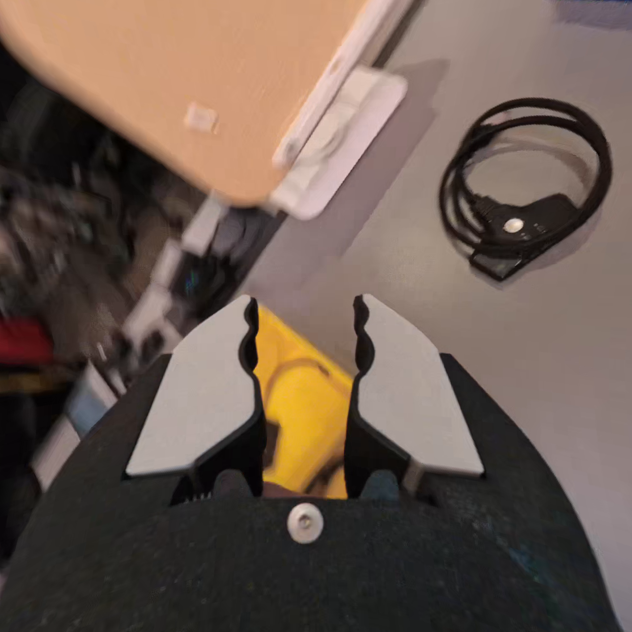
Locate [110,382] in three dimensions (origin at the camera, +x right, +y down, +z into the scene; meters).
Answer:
(-0.382, 0.123, 0.528)

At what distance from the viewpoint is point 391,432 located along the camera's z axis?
0.068 meters

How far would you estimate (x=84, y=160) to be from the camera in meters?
1.280

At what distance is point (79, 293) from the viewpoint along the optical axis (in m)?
1.866

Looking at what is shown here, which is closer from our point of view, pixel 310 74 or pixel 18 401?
pixel 310 74

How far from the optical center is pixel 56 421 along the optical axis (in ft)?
2.632

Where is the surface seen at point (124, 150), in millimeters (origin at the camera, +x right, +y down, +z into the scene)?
(-1123, -964, 1694)

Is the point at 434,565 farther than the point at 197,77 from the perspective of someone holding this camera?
No

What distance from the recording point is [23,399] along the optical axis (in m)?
0.770

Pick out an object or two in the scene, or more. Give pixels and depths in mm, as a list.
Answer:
- yellow bin (301,387): 370 mm
- coil (526,184): 314 mm

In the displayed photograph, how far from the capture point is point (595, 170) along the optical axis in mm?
291

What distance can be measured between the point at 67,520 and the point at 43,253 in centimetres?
295.4

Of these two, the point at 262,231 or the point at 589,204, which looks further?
the point at 262,231

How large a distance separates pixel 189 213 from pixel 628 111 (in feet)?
5.341

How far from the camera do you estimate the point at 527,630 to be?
1.52 inches

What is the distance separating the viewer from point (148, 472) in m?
0.059

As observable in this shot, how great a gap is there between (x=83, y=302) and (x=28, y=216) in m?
0.782

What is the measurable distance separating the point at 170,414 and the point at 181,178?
1.910 m
